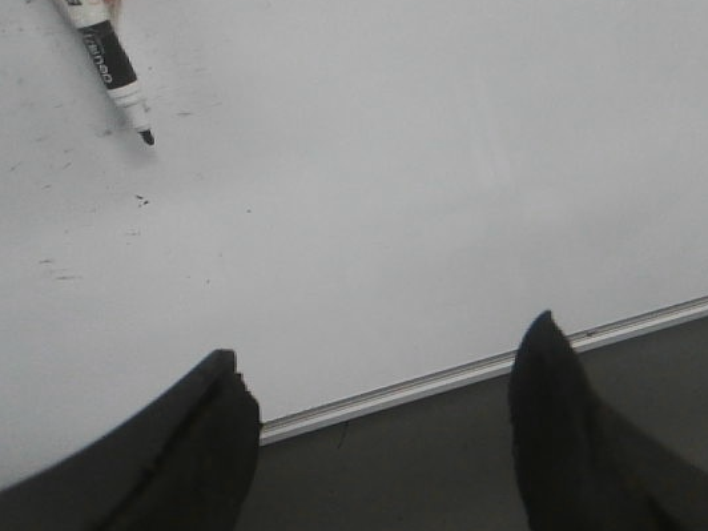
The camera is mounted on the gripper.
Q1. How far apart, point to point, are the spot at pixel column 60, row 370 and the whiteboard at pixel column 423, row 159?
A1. 0.243 m

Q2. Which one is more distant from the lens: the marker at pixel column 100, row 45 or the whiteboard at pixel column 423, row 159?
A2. the whiteboard

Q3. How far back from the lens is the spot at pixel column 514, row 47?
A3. 0.344 m

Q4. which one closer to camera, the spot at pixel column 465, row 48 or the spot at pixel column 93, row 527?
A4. the spot at pixel column 93, row 527

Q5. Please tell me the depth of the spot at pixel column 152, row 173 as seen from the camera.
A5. 0.343 m

